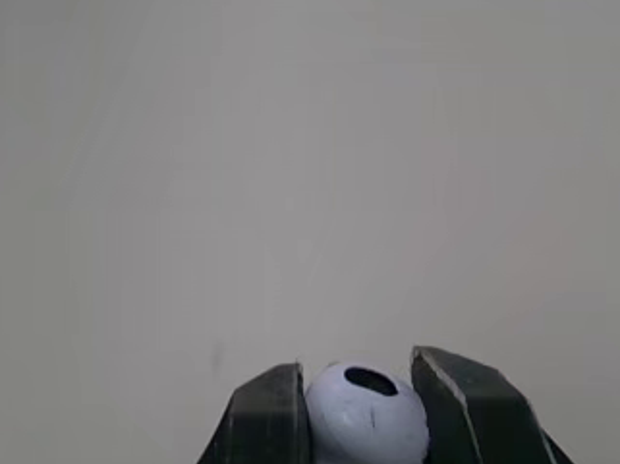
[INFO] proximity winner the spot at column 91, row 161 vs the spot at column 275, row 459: spot at column 275, row 459
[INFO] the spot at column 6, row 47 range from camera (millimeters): 146
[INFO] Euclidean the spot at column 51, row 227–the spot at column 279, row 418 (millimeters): 73
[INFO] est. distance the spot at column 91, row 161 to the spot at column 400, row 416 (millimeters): 80
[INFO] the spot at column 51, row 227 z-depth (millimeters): 132
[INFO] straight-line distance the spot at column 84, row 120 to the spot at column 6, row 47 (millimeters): 23
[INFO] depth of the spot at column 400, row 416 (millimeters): 85
